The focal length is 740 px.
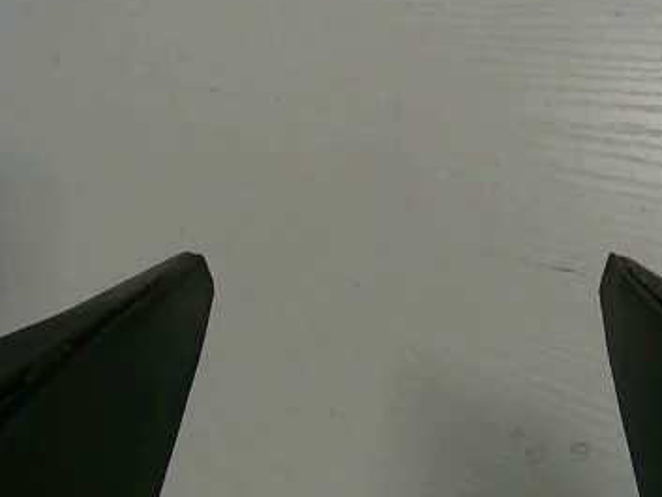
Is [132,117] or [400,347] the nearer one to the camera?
[400,347]

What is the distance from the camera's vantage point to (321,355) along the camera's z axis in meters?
0.27

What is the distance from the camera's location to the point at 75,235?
37.2 centimetres

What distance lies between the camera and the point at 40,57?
41.1 cm

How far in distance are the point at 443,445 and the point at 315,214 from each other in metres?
0.10

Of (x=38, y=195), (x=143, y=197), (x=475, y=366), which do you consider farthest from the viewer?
(x=38, y=195)

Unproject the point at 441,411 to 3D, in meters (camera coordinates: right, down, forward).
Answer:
(0.036, 0.052, 0.238)

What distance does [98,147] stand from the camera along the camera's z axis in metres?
0.37

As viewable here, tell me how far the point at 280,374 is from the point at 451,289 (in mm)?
79

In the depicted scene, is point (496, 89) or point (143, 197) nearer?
point (496, 89)

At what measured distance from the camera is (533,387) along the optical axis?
0.22m

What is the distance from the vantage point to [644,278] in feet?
0.40

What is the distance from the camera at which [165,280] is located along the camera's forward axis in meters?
0.13

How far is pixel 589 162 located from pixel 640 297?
102 millimetres

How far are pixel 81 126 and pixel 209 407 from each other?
6.43 inches

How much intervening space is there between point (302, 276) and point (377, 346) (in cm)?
4.3

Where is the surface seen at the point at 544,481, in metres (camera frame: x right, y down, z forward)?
(0.063, 0.068, 0.214)

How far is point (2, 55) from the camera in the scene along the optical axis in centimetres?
43.6

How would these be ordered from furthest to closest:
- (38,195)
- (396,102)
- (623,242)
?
(38,195), (396,102), (623,242)

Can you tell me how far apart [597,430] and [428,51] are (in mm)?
137

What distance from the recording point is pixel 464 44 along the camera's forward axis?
0.24 meters

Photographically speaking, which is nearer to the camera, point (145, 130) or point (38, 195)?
point (145, 130)

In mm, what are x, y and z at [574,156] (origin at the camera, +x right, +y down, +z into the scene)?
(74, -28, 215)
